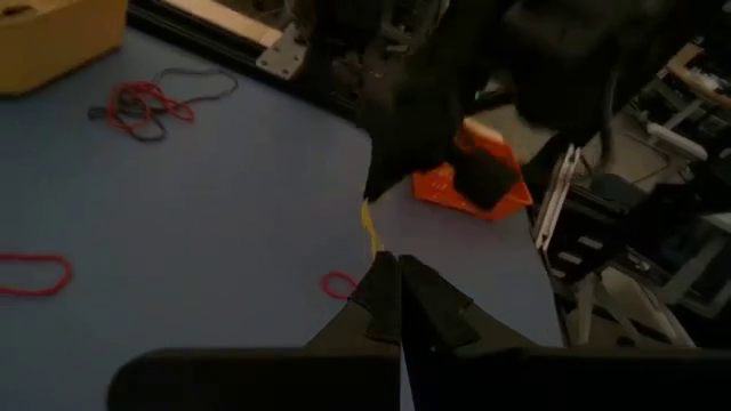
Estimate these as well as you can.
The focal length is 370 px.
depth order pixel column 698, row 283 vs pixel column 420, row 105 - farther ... pixel column 698, row 283
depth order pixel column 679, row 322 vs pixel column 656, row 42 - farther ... pixel column 679, row 322
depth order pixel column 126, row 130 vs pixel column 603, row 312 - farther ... pixel column 603, row 312
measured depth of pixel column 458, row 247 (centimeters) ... 44.3
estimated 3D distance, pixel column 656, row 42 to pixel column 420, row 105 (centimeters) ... 36.1
